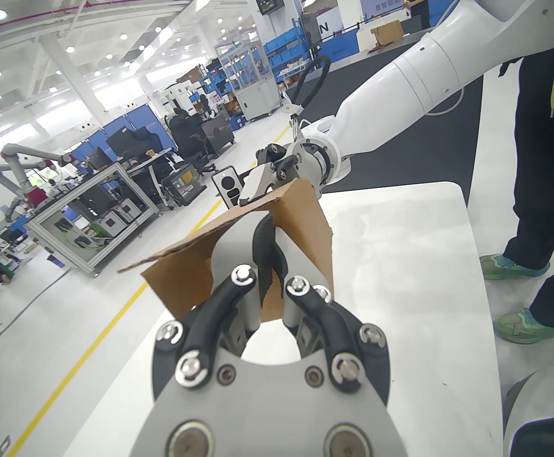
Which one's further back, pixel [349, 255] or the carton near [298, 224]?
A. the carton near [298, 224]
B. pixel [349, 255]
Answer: B
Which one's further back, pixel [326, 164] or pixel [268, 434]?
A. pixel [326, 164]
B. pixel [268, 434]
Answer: A
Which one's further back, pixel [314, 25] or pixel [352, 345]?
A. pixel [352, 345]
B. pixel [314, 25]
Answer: B
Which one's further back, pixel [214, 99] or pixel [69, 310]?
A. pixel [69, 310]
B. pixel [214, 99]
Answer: B
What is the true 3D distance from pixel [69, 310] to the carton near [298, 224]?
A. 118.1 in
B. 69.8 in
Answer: A
